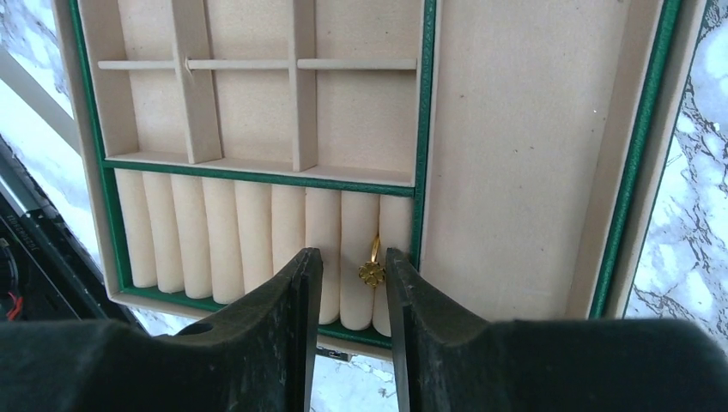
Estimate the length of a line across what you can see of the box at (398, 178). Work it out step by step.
Real size: about 22.3 cm
Edges: (88, 178), (658, 178)
Size in the image = 658 - 88 = 570 px
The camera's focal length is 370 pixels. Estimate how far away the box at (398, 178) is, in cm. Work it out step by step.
Depth = focal length * real size / size in the image = 370 * 22.3 / 570 = 14.5 cm
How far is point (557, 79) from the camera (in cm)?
12.5
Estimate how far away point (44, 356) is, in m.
0.032
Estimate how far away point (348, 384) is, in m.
0.240
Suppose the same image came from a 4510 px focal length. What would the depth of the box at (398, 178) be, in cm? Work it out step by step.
Depth = focal length * real size / size in the image = 4510 * 22.3 / 570 = 176.4 cm
